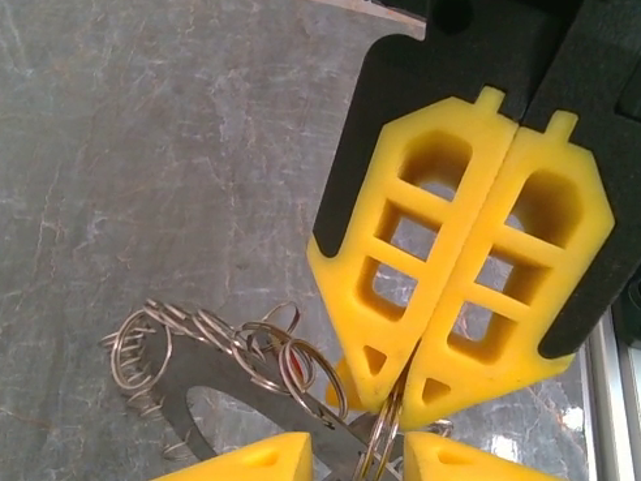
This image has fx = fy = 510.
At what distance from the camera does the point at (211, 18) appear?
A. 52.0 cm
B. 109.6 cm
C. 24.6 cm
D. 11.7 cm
A
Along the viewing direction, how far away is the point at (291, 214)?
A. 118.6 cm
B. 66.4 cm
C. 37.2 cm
C
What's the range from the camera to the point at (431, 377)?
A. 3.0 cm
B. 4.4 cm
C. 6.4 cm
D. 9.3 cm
D
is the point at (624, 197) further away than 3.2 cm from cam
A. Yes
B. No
A
